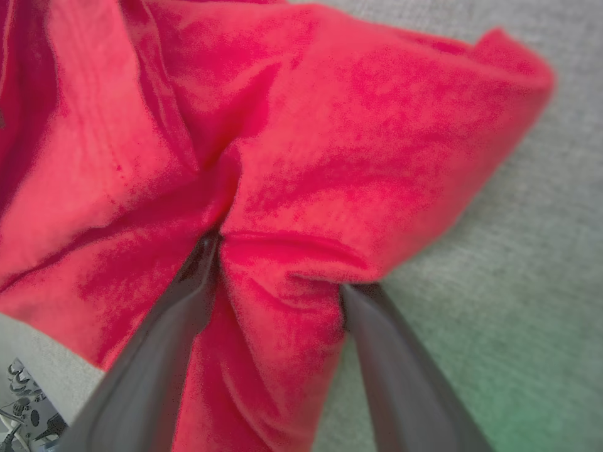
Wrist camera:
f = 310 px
Need depth of the surface at (x=532, y=297) from the camera.
=> Estimated at 2.7 inches.
What depth does the camera see the surface at (x=579, y=211) at?
=> I'd estimate 2.6 inches.
Checking: how far is the surface at (x=556, y=259) from my camera right now?
=> Around 2.7 inches.
What's the z-distance of the surface at (x=494, y=37) from the camera?
=> The camera is 2.8 inches from the surface at (x=494, y=37).
At what distance from the camera does the surface at (x=434, y=311) appear?
=> Roughly 3.1 inches.
How far does the surface at (x=536, y=269) lie from the point of view of this shot?
=> It's 2.7 inches away.
How far does the surface at (x=563, y=393) lie from the point of view of this shot?
=> 2.7 inches.
